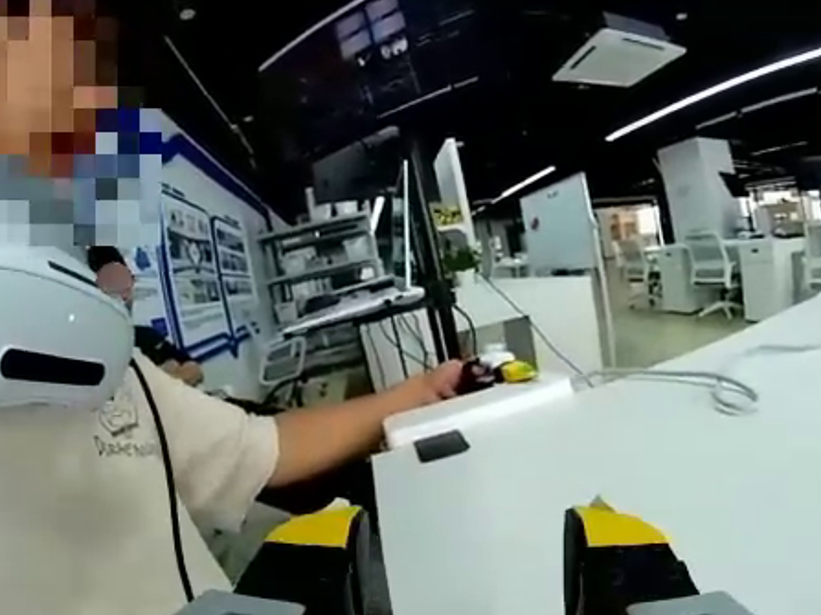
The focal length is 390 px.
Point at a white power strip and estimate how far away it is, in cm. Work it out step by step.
Position in the image: (456, 413)
Endpoints: (386, 436), (569, 381)
Size in the image = sqrt((569 - 386)**2 + (436 - 381)**2) = 191 px
True size ~ 22.0 cm
Depth = focal length * true size / size in the image = 390 * 22.0 / 191 = 44.9 cm
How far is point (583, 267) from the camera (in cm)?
234.1
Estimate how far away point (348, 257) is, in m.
4.678
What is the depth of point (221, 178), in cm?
301.1
